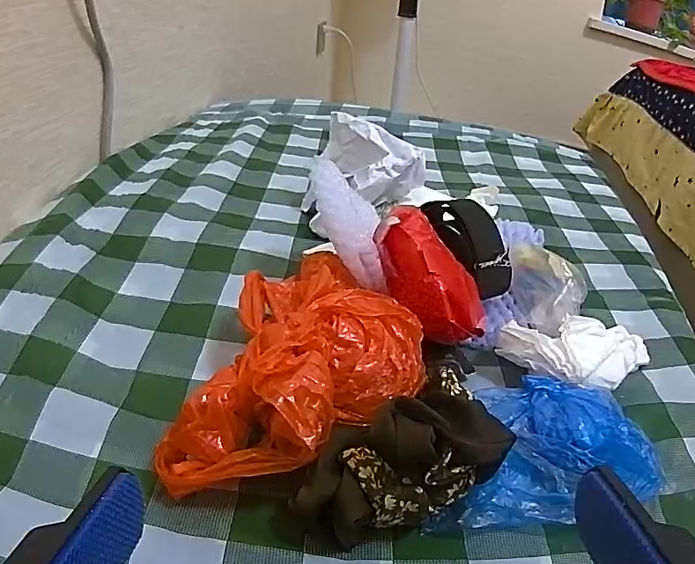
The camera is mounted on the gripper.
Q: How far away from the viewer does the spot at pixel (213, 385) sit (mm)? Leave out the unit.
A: 199
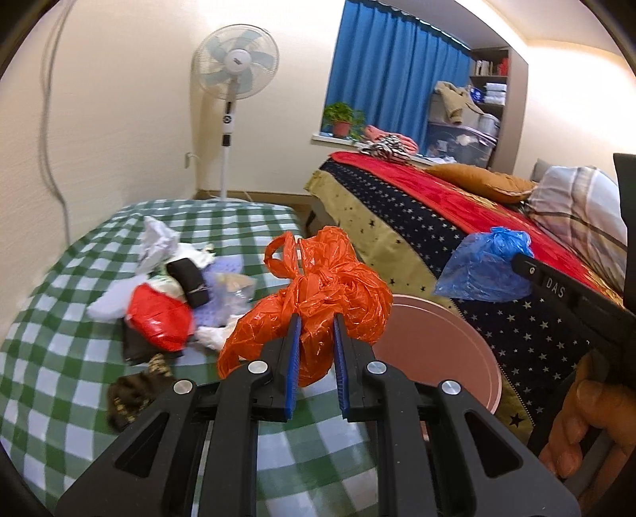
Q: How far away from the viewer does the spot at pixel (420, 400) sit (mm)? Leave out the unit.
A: 65
